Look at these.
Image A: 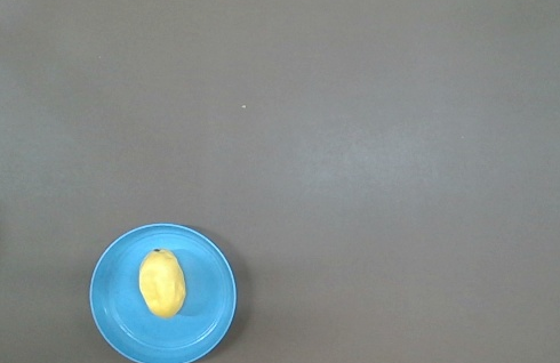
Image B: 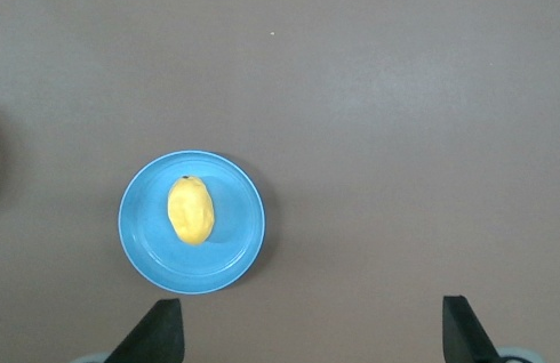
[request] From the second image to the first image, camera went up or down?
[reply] up
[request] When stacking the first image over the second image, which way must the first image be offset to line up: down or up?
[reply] up
